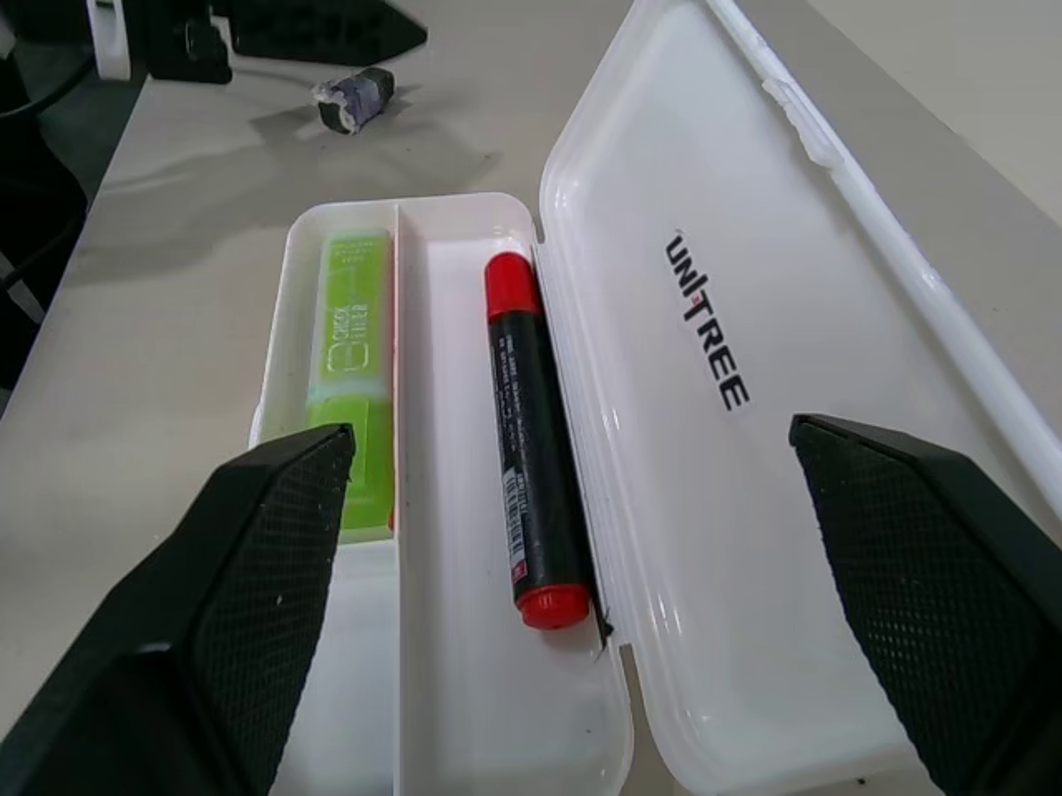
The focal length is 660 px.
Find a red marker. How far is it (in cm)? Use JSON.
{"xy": [531, 450], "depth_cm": 17.4}
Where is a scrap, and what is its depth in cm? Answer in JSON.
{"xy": [352, 100], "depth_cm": 29.5}
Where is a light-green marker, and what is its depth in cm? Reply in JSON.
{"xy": [352, 367], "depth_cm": 19.3}
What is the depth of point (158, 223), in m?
0.264
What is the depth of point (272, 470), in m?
0.075
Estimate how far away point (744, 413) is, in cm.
13.3
